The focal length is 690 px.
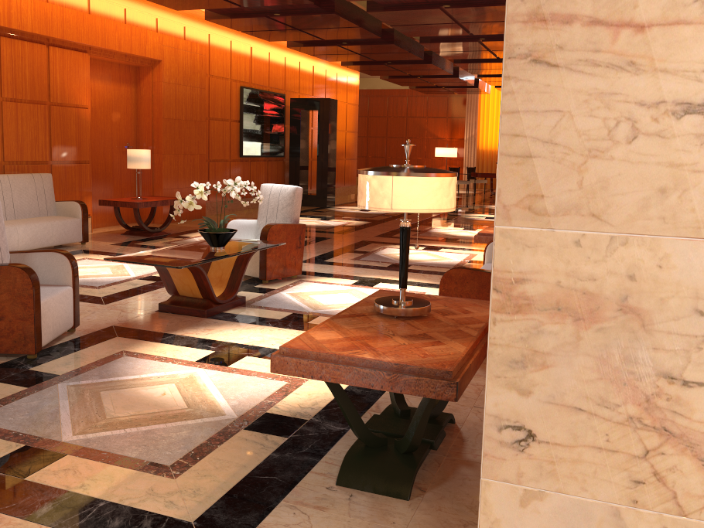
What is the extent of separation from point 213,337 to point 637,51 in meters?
3.98

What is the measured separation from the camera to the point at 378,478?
281 centimetres

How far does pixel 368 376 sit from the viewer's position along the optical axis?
2.49 metres

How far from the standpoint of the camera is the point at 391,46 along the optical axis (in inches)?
498

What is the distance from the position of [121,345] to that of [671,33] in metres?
4.09

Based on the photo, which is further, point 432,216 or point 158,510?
point 432,216

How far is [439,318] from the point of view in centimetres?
314

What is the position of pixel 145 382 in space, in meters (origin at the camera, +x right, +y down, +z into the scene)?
(-1.19, 0.68, 3.96)

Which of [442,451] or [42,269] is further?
[42,269]

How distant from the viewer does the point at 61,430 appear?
3.28 m

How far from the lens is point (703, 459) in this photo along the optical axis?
1.46m

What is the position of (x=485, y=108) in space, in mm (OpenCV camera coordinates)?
(4987, -5811, 25419)

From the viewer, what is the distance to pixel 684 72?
1.36 meters

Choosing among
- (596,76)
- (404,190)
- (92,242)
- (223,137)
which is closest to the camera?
(596,76)

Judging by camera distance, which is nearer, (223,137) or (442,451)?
(442,451)

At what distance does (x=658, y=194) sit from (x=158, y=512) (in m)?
2.09

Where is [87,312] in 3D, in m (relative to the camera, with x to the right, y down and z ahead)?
(-2.12, 0.39, 5.51)

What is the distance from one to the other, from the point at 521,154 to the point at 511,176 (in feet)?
0.17

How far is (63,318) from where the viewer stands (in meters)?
4.65

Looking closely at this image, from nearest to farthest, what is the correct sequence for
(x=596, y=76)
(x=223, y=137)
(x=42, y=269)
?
(x=596, y=76)
(x=42, y=269)
(x=223, y=137)

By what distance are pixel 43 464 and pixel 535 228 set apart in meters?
2.41

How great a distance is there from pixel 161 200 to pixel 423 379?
327 inches

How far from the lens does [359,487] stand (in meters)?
2.80
